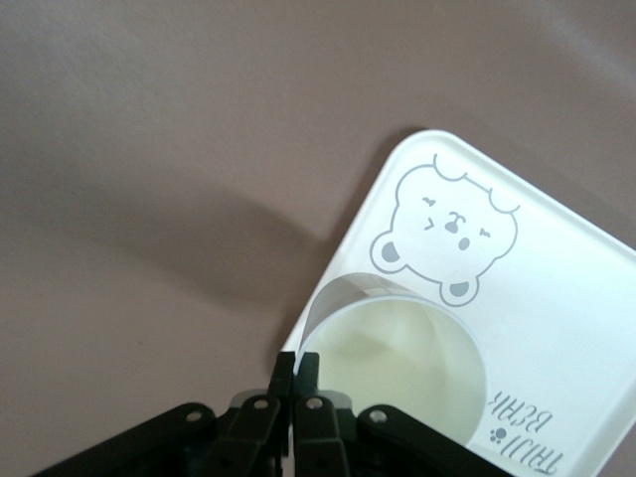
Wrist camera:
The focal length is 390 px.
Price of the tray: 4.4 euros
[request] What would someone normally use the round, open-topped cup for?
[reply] It is normally used for holding drinks.
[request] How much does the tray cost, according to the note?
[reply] 4.4 euros
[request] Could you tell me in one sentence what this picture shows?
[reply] A black gripper reaches toward a pale cup on a white tray printed with a bear face, all resting on a plain brownish surface.
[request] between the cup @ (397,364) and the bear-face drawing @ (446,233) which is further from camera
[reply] bear-face drawing
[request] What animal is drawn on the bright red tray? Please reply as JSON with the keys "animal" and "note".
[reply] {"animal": "bear", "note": "The tray is white, not bright red."}
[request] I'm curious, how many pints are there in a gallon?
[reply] 8 pints
